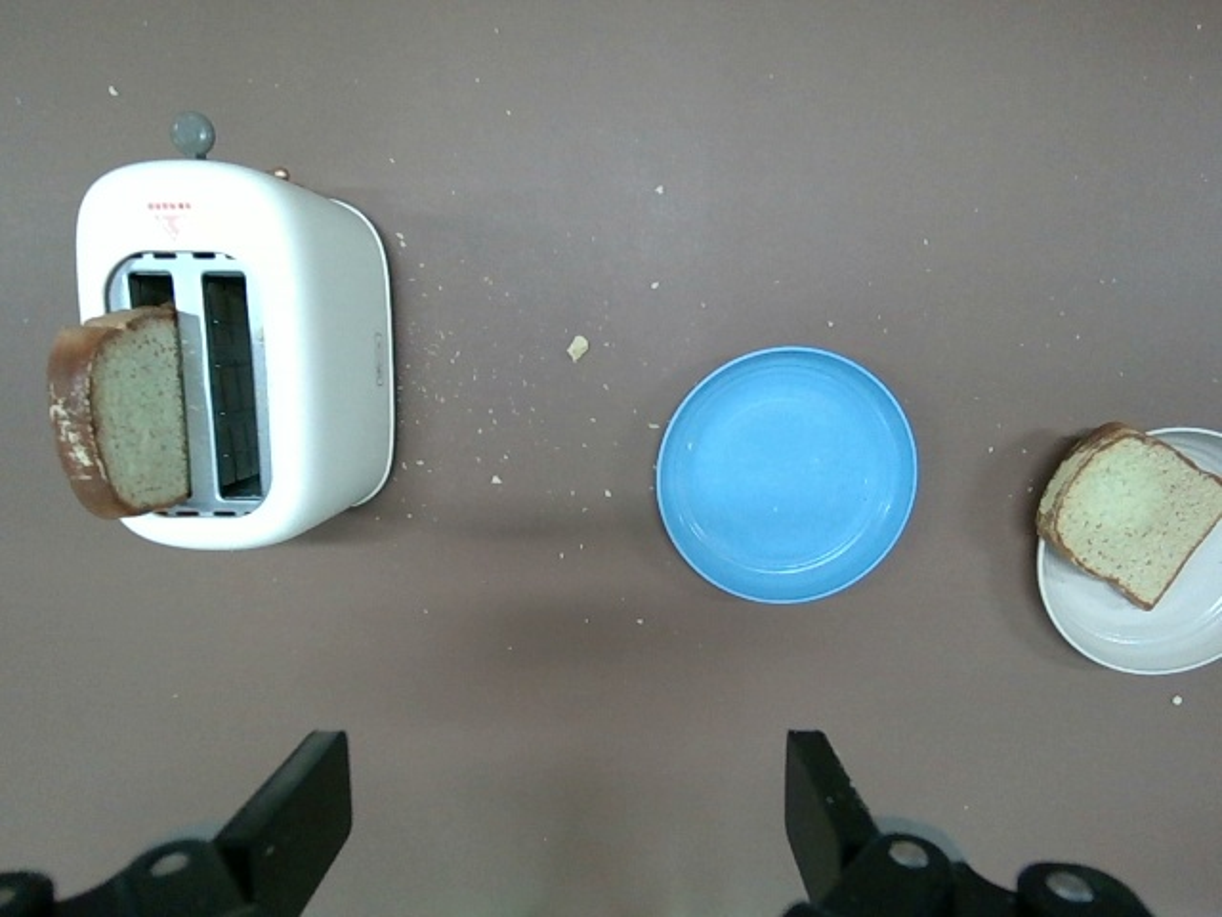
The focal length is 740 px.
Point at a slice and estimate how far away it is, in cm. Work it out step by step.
Location: (111, 367)
Edge pixels: (110, 314), (124, 514)
Span in pixels = √((124 − 110)² + (514 − 314)²) = 200 px
True span ≈ 10.1 cm
Distance = focal length × true span ÷ span in pixels = 740 × 10.1 ÷ 200 = 37.4 cm
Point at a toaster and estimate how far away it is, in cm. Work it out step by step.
Location: (273, 276)
Edge pixels: (222, 163), (257, 545)
Span in pixels = √((257 − 222)² + (545 − 163)²) = 384 px
True span ≈ 21.4 cm
Distance = focal length × true span ÷ span in pixels = 740 × 21.4 ÷ 384 = 41.2 cm
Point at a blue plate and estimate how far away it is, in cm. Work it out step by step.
Location: (787, 459)
Edge pixels: (657, 475), (917, 475)
Span in pixels = 917 − 657 = 260 px
True span ≈ 19.8 cm
Distance = focal length × true span ÷ span in pixels = 740 × 19.8 ÷ 260 = 56.4 cm
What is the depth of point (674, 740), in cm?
62.2
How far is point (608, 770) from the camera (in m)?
0.627
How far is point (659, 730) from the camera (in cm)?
62.1
